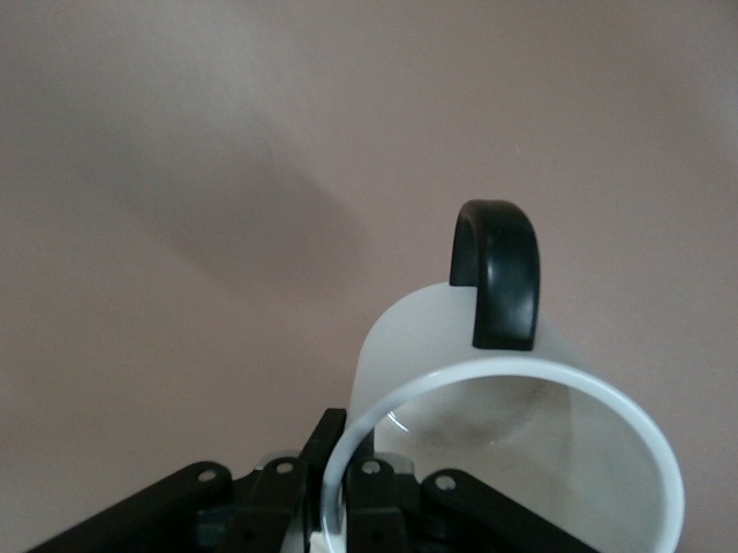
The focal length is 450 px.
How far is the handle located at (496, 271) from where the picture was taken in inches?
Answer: Around 4.3 inches
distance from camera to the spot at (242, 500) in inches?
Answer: Around 4.3 inches
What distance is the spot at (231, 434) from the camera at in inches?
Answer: Around 15.5 inches
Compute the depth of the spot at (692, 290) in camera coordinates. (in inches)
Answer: Around 15.4 inches
